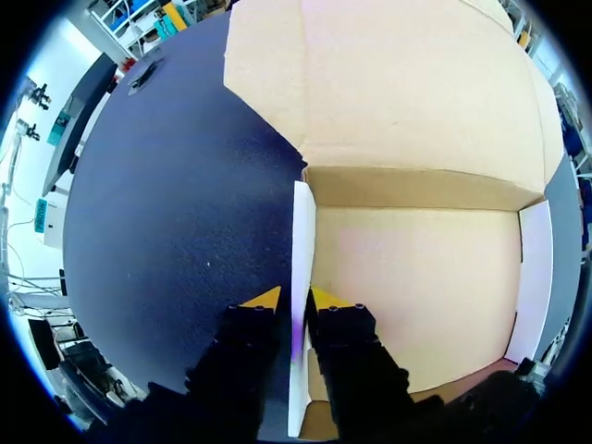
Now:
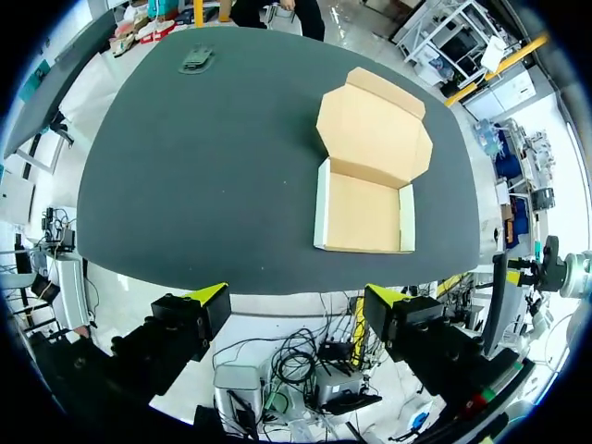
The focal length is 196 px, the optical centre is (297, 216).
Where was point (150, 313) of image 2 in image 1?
hidden
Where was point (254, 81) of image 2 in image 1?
[195, 66]
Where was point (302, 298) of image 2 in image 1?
hidden
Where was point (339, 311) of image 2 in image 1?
hidden
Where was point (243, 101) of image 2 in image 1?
[170, 102]
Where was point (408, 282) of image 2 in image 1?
out of view
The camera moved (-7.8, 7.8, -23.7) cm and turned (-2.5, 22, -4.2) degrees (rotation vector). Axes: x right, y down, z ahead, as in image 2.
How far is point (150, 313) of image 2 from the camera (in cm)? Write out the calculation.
Match in image 1: hidden, so can't triangulate
Depth ≈ 80.7 cm
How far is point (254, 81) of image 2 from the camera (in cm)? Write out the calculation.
Match in image 1: (195, 66)
Lens distortion: too large to triangulate
Depth ≈ 34.0 cm
